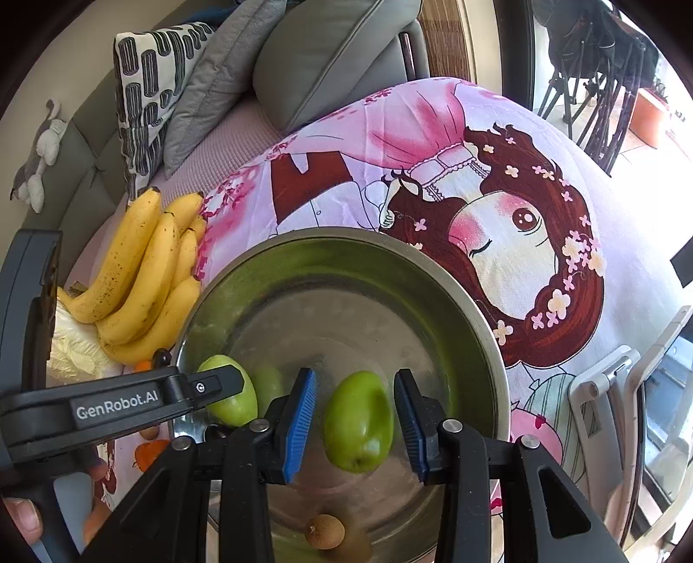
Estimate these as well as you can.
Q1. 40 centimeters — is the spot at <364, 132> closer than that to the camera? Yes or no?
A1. yes

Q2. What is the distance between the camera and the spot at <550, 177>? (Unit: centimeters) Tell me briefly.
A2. Close to 14.8 centimeters.

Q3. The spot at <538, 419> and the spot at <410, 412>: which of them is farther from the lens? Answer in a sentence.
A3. The spot at <538, 419> is farther.

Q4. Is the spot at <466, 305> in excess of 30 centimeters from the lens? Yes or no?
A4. no

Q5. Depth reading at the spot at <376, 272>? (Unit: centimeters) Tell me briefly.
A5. 16.1 centimeters or so.

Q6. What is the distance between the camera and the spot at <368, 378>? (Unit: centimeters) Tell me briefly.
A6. Looks like 12.9 centimeters.

